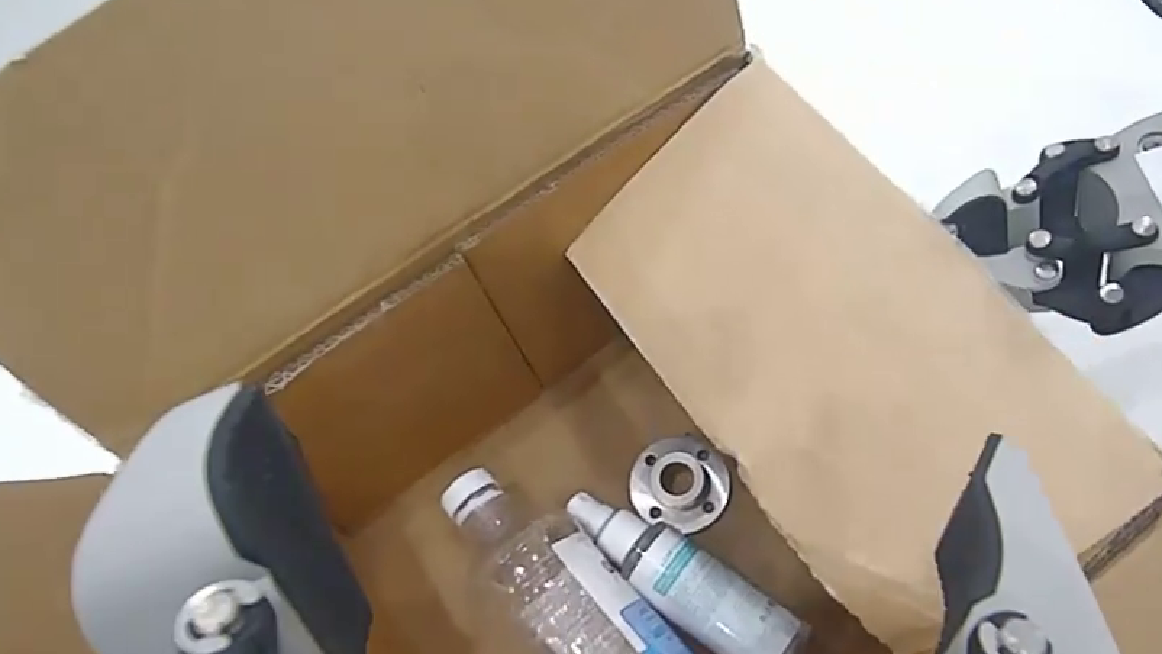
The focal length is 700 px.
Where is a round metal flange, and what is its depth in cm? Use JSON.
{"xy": [681, 483], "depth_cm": 36.7}
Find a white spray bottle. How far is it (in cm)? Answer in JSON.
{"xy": [694, 608], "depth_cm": 32.8}
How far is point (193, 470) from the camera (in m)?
0.09
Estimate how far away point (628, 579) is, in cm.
34.6
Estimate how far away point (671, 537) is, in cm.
34.3
